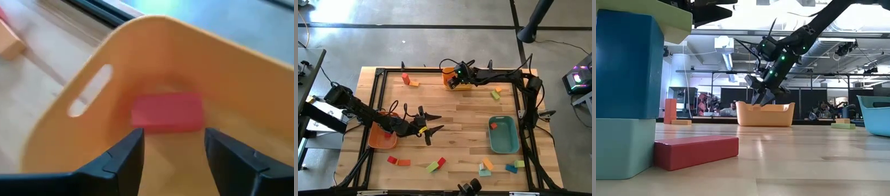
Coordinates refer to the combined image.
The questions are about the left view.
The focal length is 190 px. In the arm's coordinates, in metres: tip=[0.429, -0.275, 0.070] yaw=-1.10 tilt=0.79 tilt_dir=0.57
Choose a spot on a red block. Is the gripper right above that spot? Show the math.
Red block: at (167, 112)
Spot straight below the gripper: (178, 154)
Error right in the image ≈ -0.007 m
Error up in the image ≈ 0.030 m
Image right, in the arm's axes = (cos(yaw), sin(yaw)) = (cos(-1.10), sin(-1.10)) = (0.454, -0.891)
Image up, in the arm's axes = (-sin(yaw), cos(yaw)) = (0.891, 0.454)
Move = error right × image right + error up × image up = -0.007 × (0.454, -0.891) + 0.030 × (0.891, 0.454) = (0.024, 0.020) m
New position = tip + move = (0.429, -0.275) + (0.024, 0.020) = (0.453, -0.255) m
Length of the move = √(0.024² + 0.020²) = 0.031 m
Lined up (within 0.02 m)? 0.031 ≥ 0.02, so no
